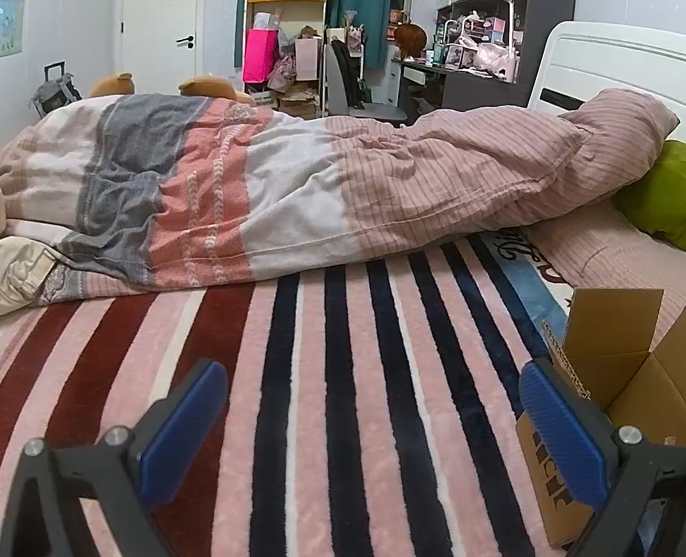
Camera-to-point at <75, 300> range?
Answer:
431mm
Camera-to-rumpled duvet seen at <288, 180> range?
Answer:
512mm
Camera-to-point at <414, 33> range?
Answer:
1842mm
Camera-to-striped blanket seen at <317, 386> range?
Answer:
370mm
